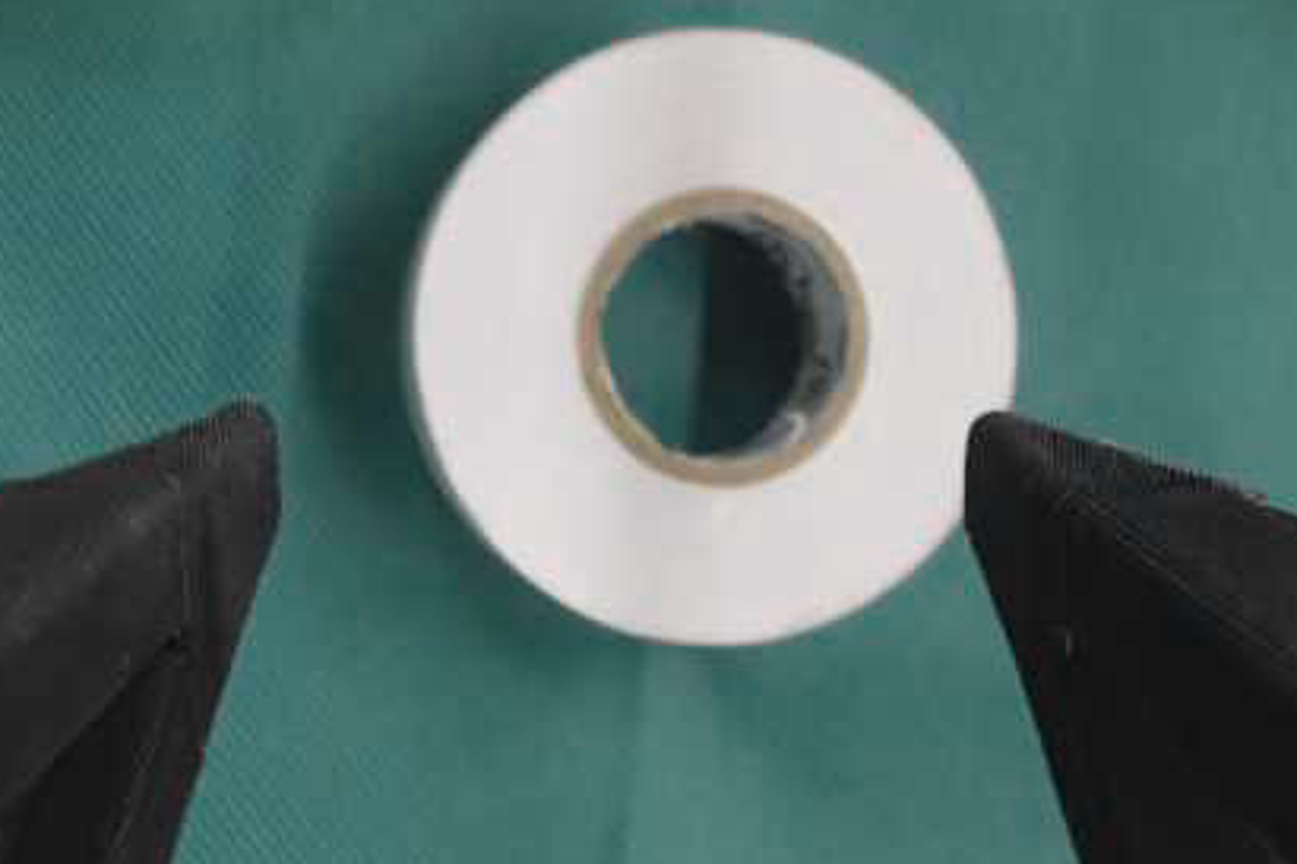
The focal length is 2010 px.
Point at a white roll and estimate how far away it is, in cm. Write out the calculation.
Location: (770, 137)
Edge pixels: (711, 33), (711, 644)
Apparent span = 644 − 33 = 611 px
Actual span ≈ 7.4 cm
Depth = focal length × actual span / apparent span = 2010 × 7.4 / 611 = 24.3 cm
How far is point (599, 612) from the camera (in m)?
0.241
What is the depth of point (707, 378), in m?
0.261
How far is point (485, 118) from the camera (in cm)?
25.6
